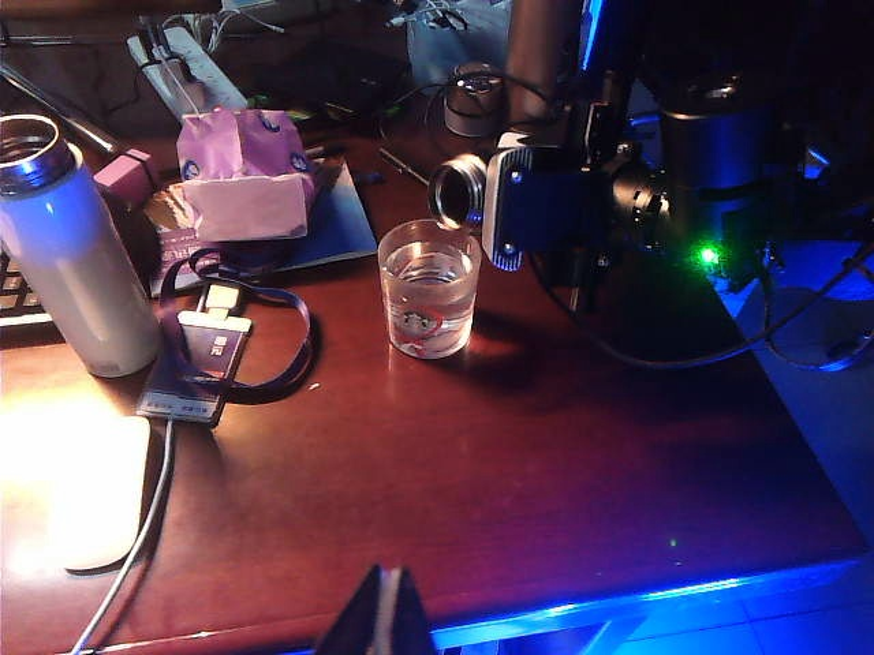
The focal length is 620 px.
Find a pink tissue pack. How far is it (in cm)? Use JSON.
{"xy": [247, 171], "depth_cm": 53.4}
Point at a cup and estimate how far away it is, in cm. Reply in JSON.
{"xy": [429, 259], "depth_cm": 49.1}
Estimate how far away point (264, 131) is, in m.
0.58
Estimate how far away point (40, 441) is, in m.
0.45
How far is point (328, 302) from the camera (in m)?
0.55
